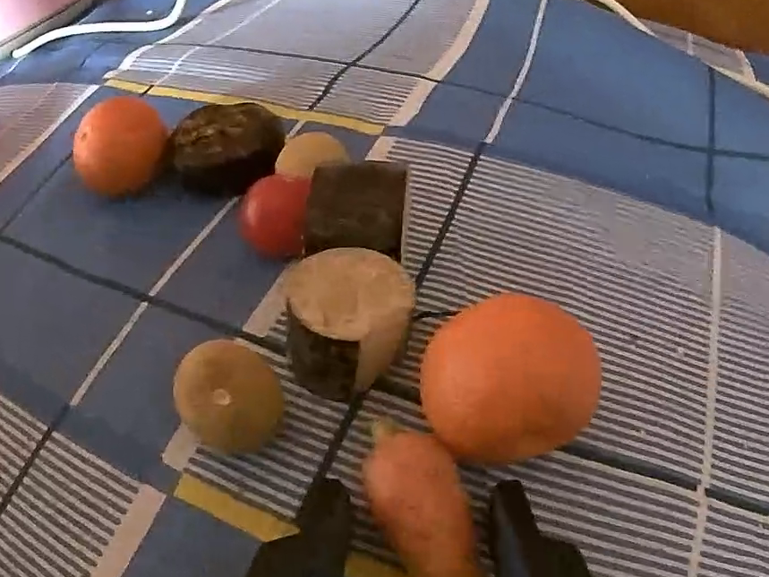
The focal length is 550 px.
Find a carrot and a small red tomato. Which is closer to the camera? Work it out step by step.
Carrot: at (417, 497), depth ≈ 10.8 cm
Small red tomato: at (273, 206), depth ≈ 15.5 cm
Comparison: 10.8 < 15.5
Closer to the camera: carrot
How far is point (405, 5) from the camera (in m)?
0.280
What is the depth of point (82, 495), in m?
0.119
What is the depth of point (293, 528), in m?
0.119
